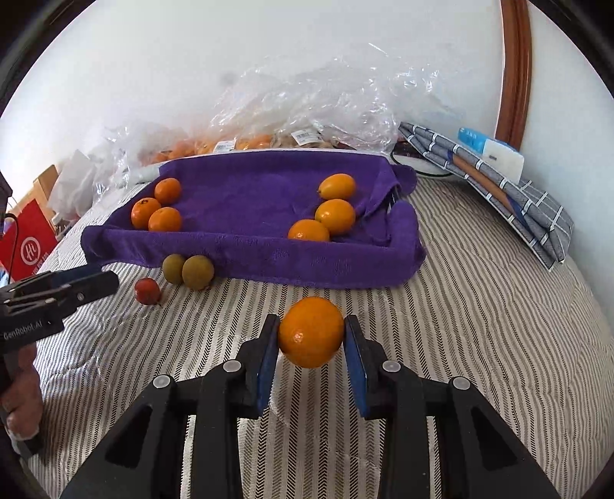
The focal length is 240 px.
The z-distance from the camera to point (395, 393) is 0.063m.
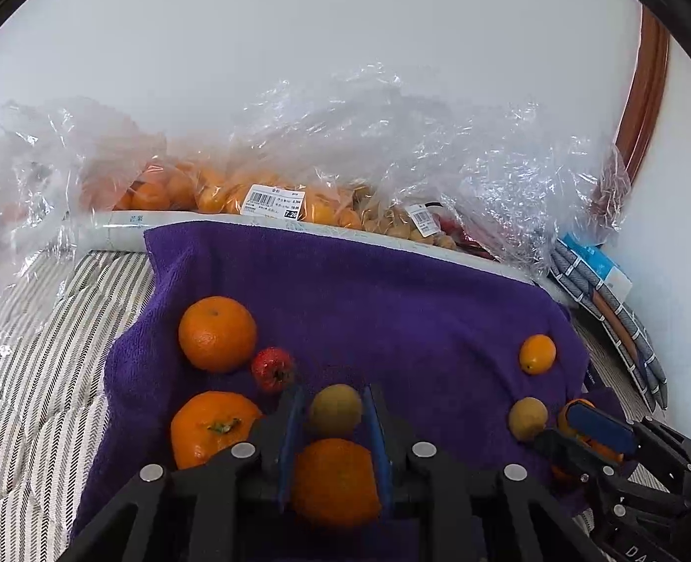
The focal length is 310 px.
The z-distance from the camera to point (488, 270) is 0.271m.
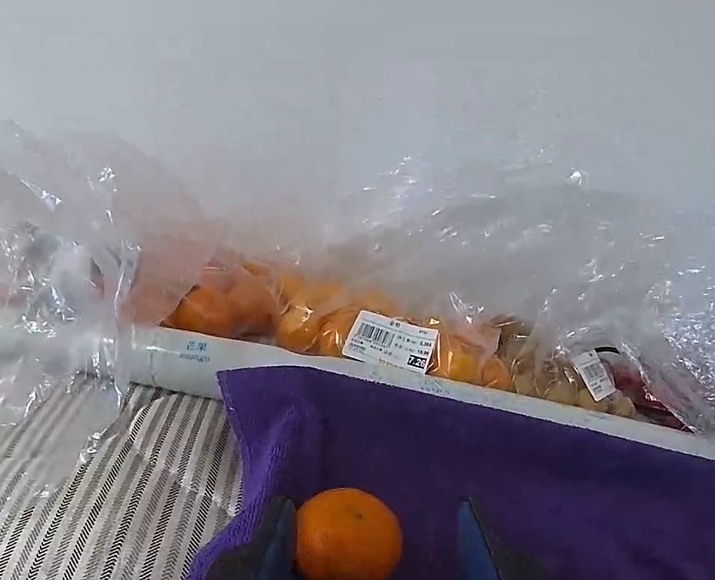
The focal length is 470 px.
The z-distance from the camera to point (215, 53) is 0.322m.
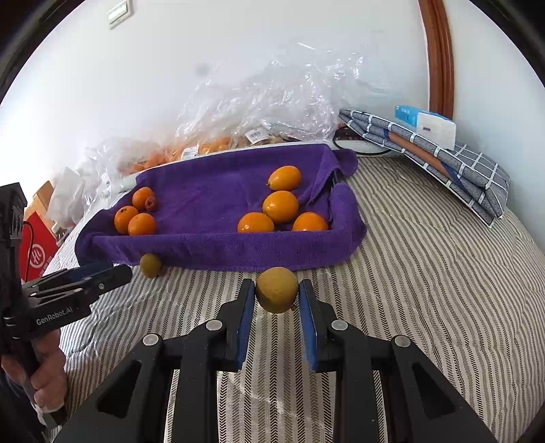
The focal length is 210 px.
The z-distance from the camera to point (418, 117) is 0.259m.
